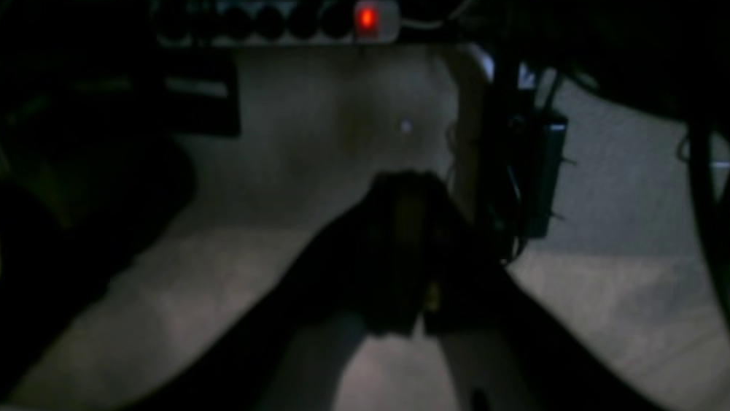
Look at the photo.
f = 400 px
[INFO] more distant: the spot at pixel column 257, row 272 or the spot at pixel column 70, row 361: the spot at pixel column 70, row 361
[INFO] d(the spot at pixel column 173, row 319, the spot at pixel column 257, row 272): 9.7 inches
[INFO] the spot at pixel column 689, row 331 observed depth: 29.1 inches
[INFO] the spot at pixel column 347, row 86 depth: 24.6 inches
[INFO] depth at the spot at pixel column 128, row 353: 37.7 inches
[INFO] the spot at pixel column 173, row 319 depth (from camera): 35.1 inches
